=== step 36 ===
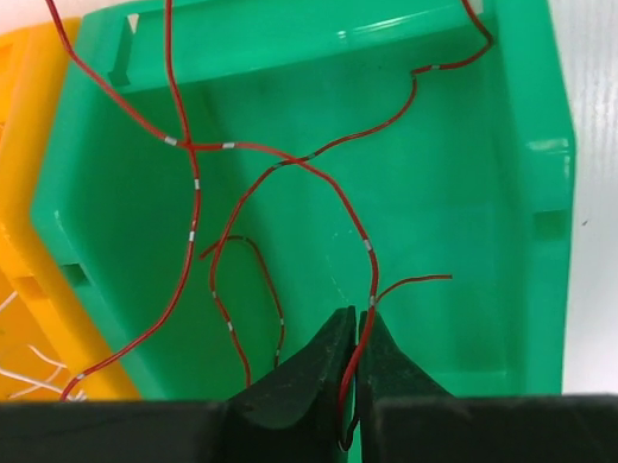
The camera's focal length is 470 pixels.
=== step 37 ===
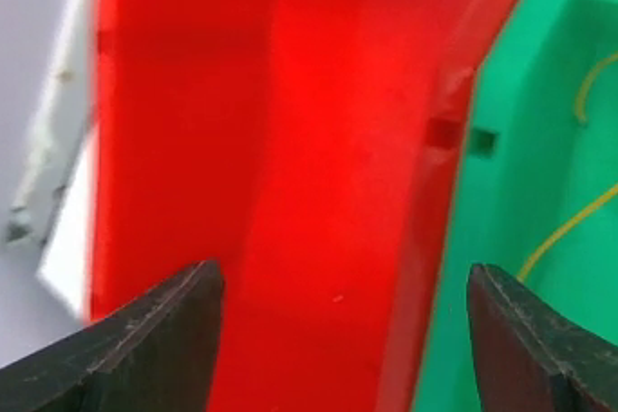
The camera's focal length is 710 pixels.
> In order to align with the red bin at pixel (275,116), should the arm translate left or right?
Left.
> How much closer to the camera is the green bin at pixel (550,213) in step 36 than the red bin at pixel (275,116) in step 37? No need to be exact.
186 millimeters.
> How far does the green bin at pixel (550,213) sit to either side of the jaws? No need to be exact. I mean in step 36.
39 millimeters to the right.
